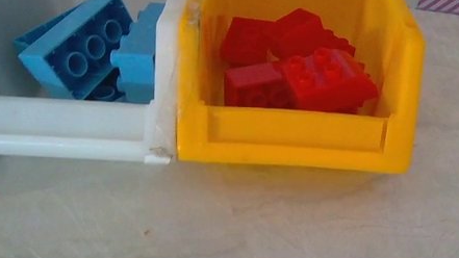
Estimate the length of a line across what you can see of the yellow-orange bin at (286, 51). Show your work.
Actual span: about 11.9 cm
Opposite edges: (179, 45), (421, 59)
Span in pixels = sqrt((421 - 179)^2 + (59 - 45)^2) = 242 px
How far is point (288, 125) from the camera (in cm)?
20.6
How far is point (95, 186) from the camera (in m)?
0.22
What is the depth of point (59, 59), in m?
0.21
